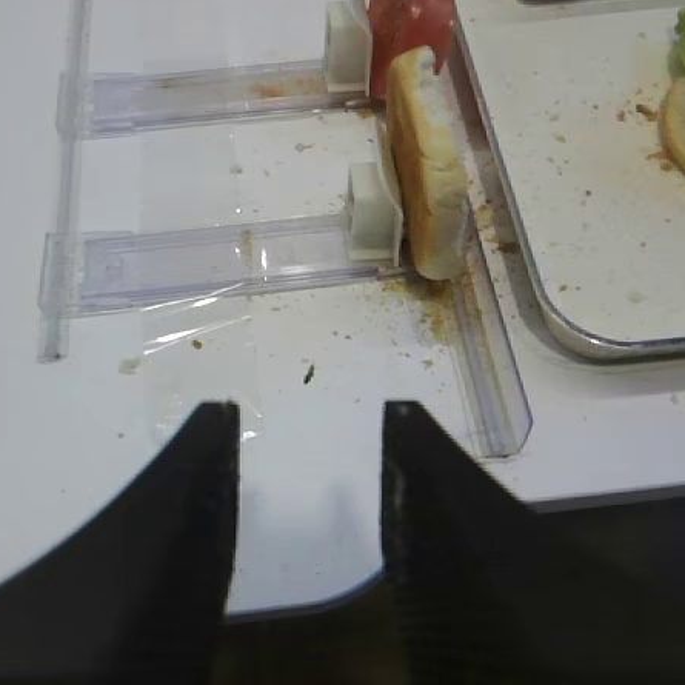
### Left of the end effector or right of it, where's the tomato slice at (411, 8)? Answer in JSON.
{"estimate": "right"}

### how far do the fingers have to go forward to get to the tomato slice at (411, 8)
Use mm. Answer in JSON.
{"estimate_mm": 250}

